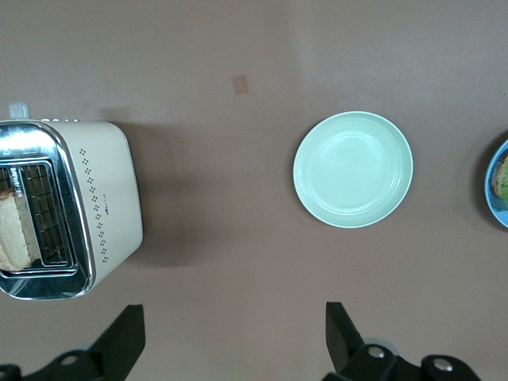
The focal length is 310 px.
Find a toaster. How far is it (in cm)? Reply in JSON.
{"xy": [69, 204], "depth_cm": 39.7}
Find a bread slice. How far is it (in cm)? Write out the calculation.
Location: (20, 250)
Edges: (20, 197), (20, 269)
Size in pixels = 269 - 197 = 72 px
Real size ≈ 9.5 cm
Distance from the camera = focal length × real size / size in pixels = 310 × 9.5 / 72 = 40.9 cm
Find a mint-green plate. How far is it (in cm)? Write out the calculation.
Location: (353, 160)
Edges: (294, 169), (412, 169)
Size in pixels = 412 - 294 = 118 px
Real size ≈ 19.8 cm
Distance from the camera = focal length × real size / size in pixels = 310 × 19.8 / 118 = 52.0 cm
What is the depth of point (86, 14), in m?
0.51
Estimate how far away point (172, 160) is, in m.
0.56
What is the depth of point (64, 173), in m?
0.39
